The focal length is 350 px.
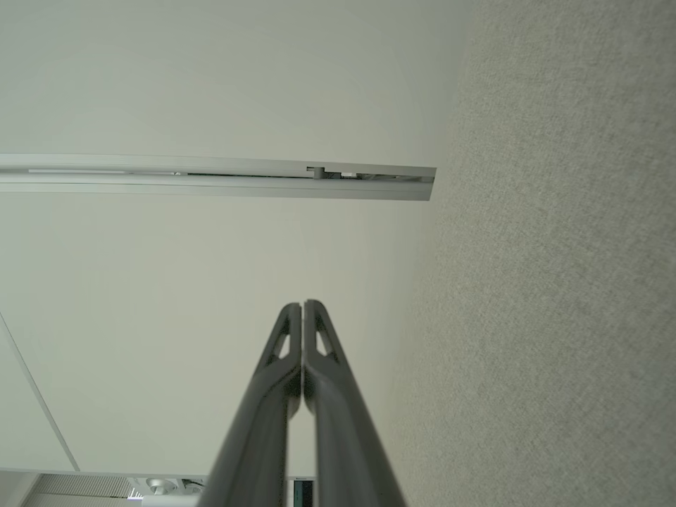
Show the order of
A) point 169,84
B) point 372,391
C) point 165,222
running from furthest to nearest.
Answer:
point 372,391 → point 165,222 → point 169,84

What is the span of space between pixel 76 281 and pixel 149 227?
9.34 inches

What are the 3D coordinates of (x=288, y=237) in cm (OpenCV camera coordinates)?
(-10.7, -3.3, 72.9)

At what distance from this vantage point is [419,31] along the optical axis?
600 mm

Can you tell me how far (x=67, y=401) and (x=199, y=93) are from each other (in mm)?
917

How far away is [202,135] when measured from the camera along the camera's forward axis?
0.64 metres

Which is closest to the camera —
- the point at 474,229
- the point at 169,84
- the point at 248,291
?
the point at 474,229

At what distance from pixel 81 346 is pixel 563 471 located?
998 mm

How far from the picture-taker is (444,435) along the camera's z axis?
30.2 cm

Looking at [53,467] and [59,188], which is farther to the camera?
[53,467]

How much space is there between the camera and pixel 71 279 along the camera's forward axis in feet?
2.37

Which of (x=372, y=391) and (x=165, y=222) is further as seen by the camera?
(x=372, y=391)

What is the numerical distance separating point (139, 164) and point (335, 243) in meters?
0.42

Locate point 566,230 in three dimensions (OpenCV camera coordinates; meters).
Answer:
(0.116, -0.011, 0.191)

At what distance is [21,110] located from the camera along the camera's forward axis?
0.58m

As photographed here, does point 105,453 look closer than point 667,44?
No

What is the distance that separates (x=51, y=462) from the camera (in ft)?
3.18

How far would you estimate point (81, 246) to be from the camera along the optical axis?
0.69 meters

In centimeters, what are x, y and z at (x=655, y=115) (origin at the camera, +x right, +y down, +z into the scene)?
(12.5, -5.4, 14.9)

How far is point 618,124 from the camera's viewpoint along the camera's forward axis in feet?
0.55

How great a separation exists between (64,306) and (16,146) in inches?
14.33

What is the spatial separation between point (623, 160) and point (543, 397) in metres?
0.12

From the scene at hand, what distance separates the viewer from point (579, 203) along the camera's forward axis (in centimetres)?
18.4
